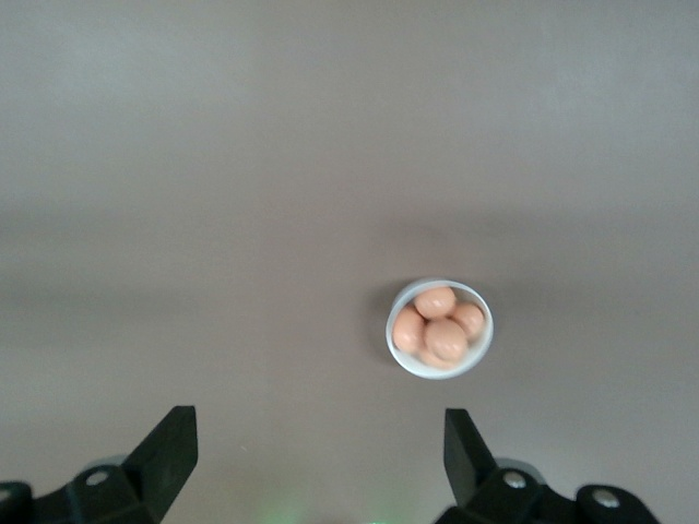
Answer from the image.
Q: When grasped by the same hand, would the brown egg at (435, 302) stick out less far from the fingers than the bowl at (464, 294)?
A: Yes.
Q: Would a sticker reading 'bigger of the pair' be misplaced if it went on the brown egg at (435, 302) rather than the bowl at (464, 294)?
A: Yes.
Q: After a horizontal flip of this frame, like a selfie preview, where would the bowl at (464, 294) appear: right or left?
A: Left.
